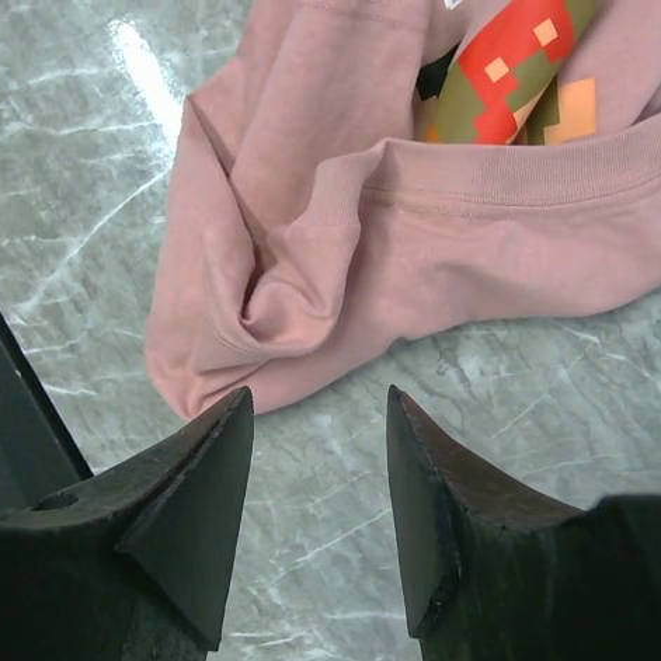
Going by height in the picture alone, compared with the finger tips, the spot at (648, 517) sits lower.
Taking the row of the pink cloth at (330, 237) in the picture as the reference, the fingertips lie below it.
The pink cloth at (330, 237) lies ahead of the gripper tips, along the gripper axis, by 8cm.
